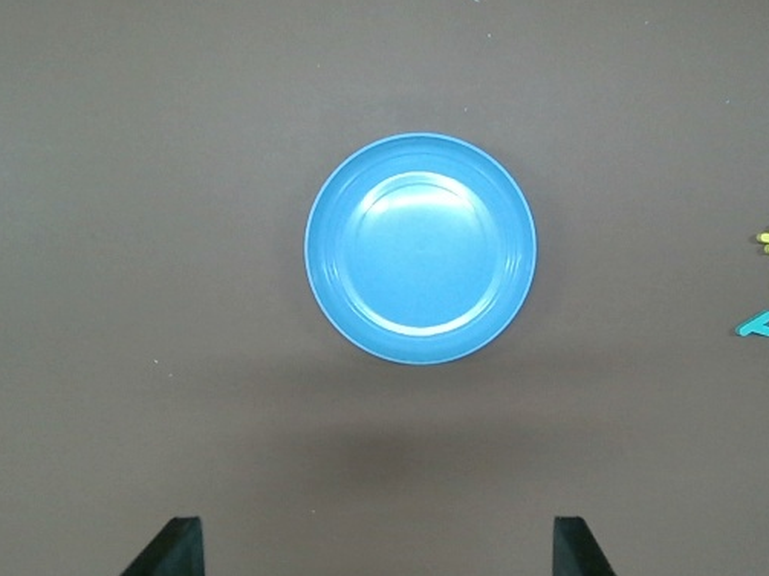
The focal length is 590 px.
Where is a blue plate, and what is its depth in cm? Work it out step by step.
Pixel: (421, 226)
Endpoints: (305, 248), (535, 248)
Apparent size = 535 − 305 = 230 px
Actual size ≈ 19.8 cm
Distance = focal length × actual size ÷ apparent size = 590 × 19.8 ÷ 230 = 50.8 cm
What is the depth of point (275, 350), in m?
0.540
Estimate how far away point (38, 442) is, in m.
0.549
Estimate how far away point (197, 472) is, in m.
0.554
